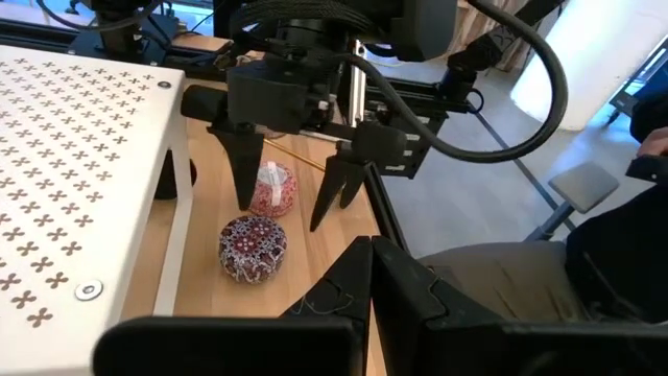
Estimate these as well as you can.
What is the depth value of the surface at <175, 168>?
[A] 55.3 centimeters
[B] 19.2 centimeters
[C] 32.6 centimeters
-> C
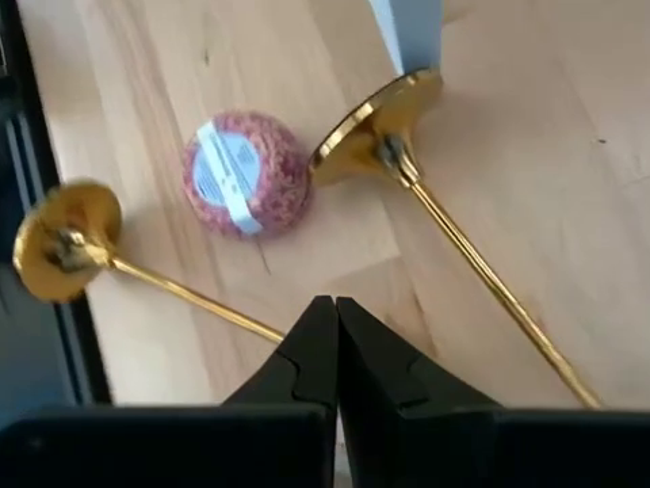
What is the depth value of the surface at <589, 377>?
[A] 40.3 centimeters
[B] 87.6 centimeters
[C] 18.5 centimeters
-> C
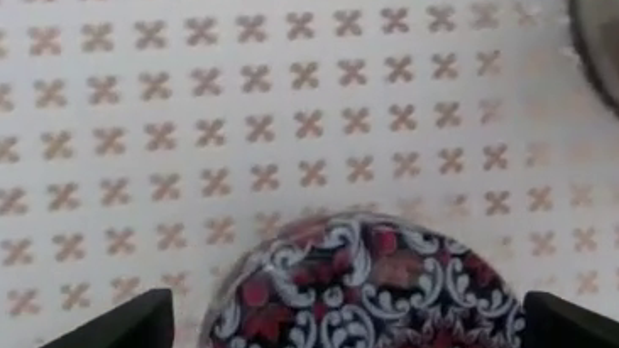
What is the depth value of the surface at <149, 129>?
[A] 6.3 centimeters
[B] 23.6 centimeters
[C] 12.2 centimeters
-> C
